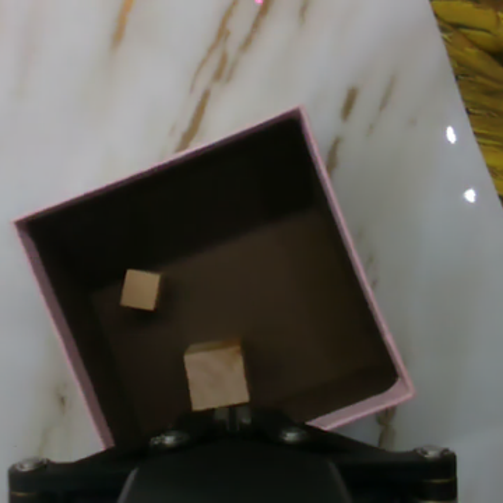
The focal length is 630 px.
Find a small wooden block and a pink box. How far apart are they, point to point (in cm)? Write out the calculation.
Small wooden block: pixel (143, 281), depth ≈ 33.9 cm
Pink box: pixel (222, 218), depth ≈ 35.8 cm
Offset across the image ≈ 5.5 cm
Depth offset = 35.8 − 33.9 = 1.9 cm
Distance = √(offset across the image² + depth offset²) = √(5.5² + 1.9²) = 5.8 cm
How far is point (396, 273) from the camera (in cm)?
36.0
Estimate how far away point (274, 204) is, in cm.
35.7
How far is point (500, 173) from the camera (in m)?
0.36
